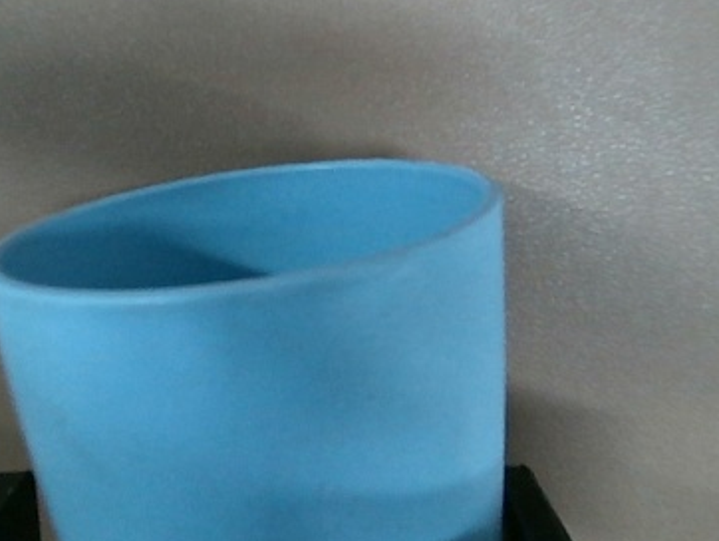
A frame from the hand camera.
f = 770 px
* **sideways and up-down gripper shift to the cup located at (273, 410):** right by 0.2 inches, up by 1.7 inches
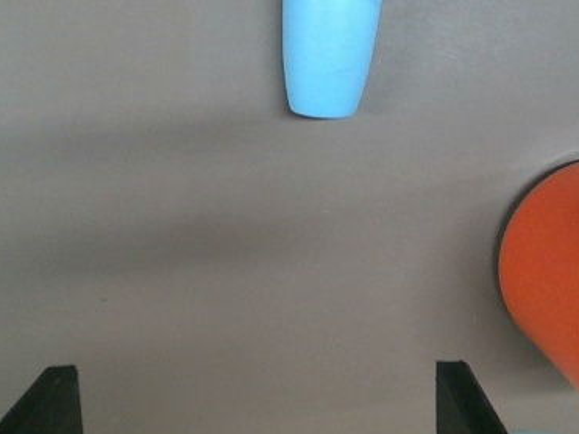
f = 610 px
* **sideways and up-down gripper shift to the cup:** right by 1.5 inches, up by 4.2 inches
